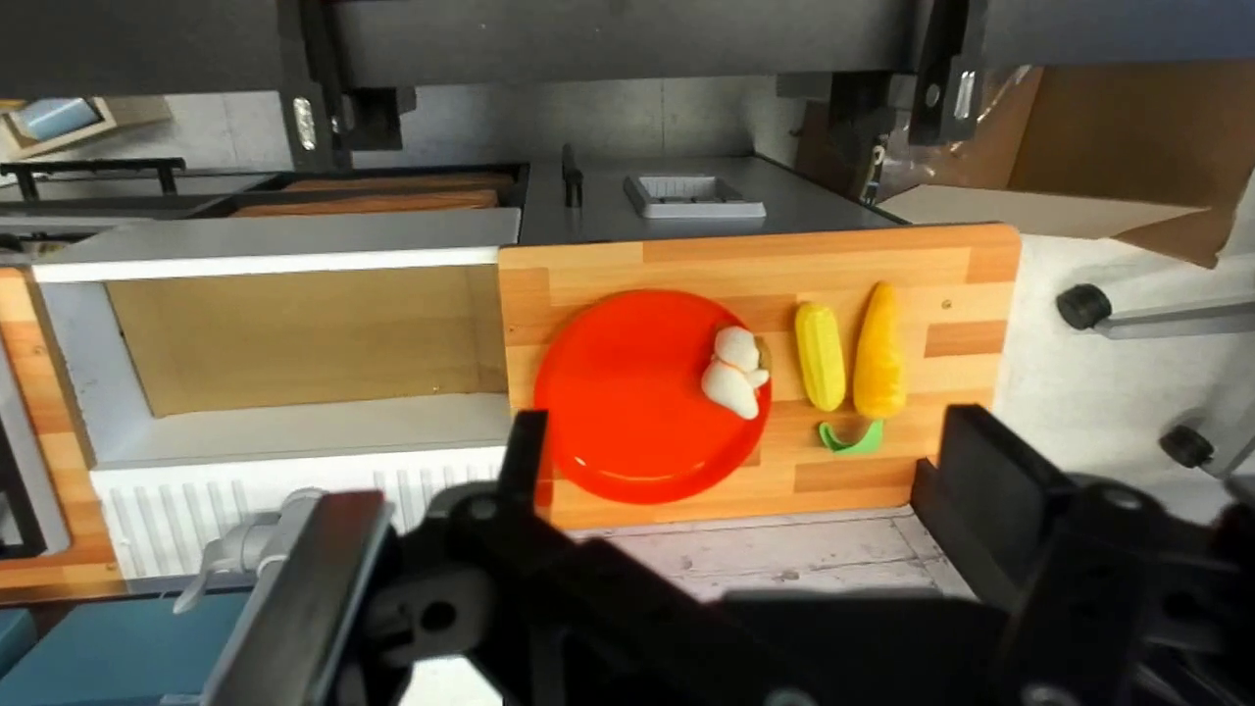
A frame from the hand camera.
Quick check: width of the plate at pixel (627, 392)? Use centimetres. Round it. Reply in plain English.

For the plate at pixel (627, 392), the width is 19 cm.

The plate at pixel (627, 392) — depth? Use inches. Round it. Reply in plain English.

The estimated depth of the plate at pixel (627, 392) from the camera is 22 in.

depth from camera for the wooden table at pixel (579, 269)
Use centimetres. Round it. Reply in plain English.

Relative to the camera, the wooden table at pixel (579, 269) sits at a depth of 53 cm.

